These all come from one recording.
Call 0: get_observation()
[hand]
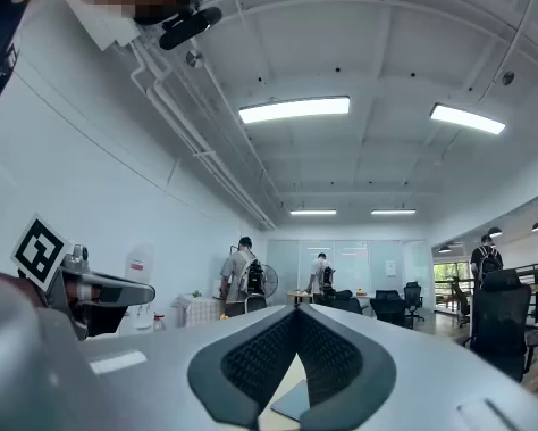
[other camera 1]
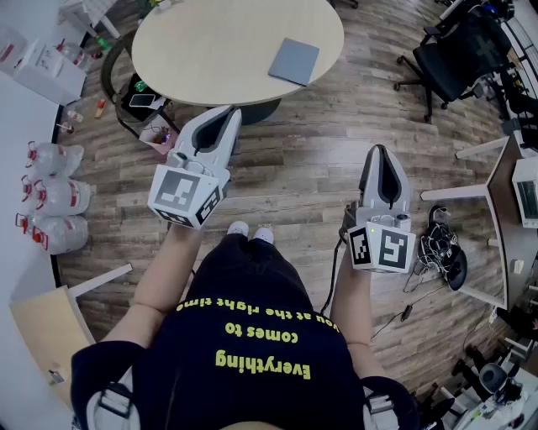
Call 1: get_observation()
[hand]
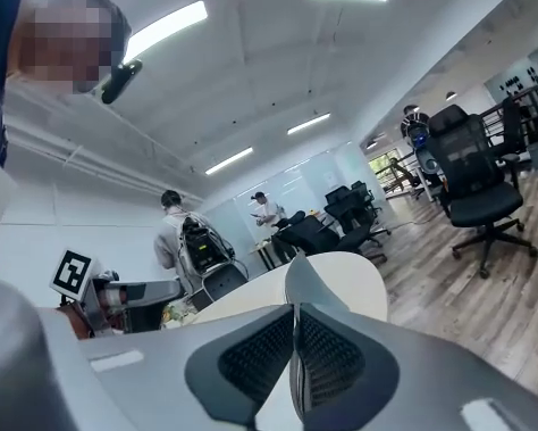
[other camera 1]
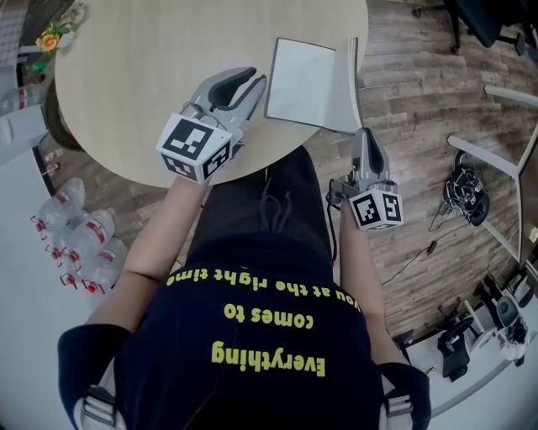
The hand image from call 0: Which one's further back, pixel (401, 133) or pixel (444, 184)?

pixel (444, 184)

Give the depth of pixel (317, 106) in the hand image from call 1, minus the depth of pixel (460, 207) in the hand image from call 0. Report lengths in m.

1.69 metres

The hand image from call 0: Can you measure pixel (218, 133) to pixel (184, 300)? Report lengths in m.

2.88 metres

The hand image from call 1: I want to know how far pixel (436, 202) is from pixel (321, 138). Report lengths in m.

3.84 metres

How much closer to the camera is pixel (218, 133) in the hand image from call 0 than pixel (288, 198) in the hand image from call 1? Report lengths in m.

1.80 metres

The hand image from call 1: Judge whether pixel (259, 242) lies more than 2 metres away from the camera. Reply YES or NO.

YES

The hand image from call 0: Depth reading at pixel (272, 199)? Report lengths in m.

5.41 metres

